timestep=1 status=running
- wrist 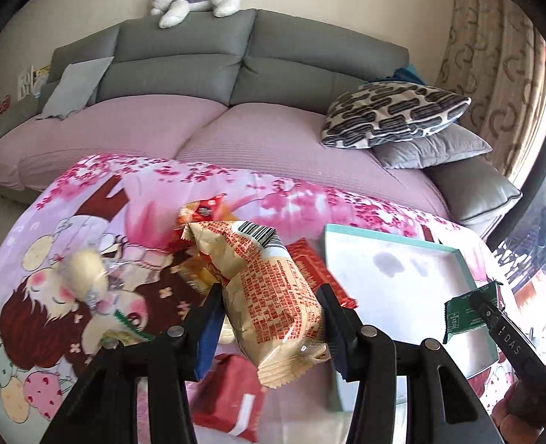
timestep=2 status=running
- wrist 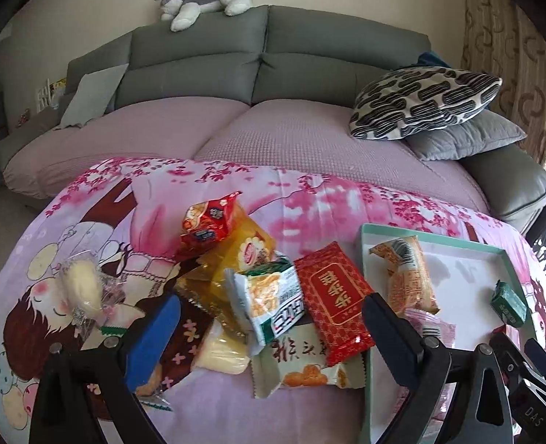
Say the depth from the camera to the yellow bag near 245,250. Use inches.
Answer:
around 7 inches
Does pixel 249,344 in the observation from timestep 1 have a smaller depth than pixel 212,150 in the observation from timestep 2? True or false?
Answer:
true
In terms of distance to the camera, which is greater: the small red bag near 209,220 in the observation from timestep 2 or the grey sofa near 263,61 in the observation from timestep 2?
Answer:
the grey sofa
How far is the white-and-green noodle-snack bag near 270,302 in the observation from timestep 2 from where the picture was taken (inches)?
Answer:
around 6 inches
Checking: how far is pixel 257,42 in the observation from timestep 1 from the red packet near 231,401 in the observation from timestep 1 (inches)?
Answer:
around 45 inches
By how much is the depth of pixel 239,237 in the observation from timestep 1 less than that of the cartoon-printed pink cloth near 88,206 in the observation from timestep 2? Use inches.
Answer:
5 inches
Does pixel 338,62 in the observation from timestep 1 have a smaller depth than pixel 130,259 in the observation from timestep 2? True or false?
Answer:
false
